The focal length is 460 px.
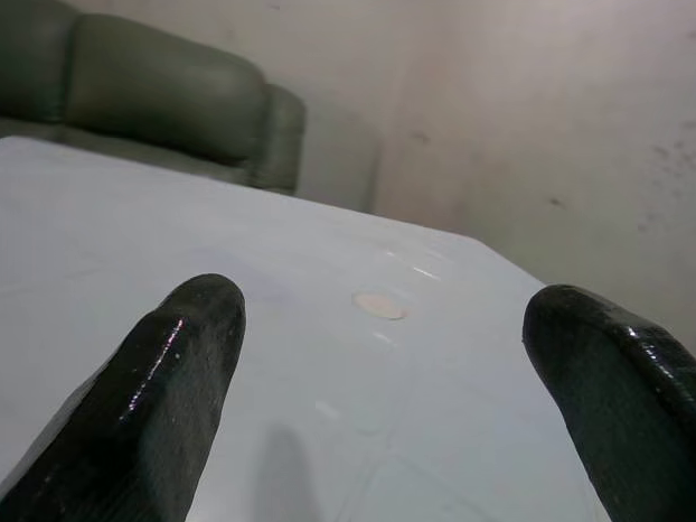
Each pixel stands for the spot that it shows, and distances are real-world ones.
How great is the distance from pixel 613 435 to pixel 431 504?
0.157 m

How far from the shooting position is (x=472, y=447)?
256 mm

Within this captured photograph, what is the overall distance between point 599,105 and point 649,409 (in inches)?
40.66

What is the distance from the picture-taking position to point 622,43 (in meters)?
0.895

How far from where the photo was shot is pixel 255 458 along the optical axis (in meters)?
0.200

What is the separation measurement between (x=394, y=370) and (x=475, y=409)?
58 millimetres

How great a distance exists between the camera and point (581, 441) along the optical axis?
8.3 centimetres

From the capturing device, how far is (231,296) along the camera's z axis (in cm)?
9.6

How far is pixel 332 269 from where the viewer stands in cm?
47.5

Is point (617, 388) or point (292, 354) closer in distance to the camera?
point (617, 388)

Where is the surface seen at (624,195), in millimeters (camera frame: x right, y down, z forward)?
(527, -124, 851)

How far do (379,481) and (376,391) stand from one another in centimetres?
7.3

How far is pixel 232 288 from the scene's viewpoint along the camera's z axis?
3.90 inches

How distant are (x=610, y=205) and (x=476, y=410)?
2.431 ft

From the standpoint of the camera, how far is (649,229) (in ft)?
2.683

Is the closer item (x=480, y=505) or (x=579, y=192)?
(x=480, y=505)

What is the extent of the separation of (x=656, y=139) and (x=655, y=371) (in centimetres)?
95.2

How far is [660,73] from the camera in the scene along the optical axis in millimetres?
830

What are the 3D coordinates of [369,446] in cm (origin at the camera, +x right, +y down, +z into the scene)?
(1.1, 9.4, 23.1)

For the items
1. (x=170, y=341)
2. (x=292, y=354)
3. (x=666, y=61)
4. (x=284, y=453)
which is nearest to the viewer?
(x=170, y=341)

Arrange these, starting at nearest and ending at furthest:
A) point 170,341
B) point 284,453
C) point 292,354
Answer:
point 170,341
point 284,453
point 292,354

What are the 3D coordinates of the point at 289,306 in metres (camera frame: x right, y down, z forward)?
(-0.045, 0.036, 0.359)

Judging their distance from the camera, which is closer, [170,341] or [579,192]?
[170,341]
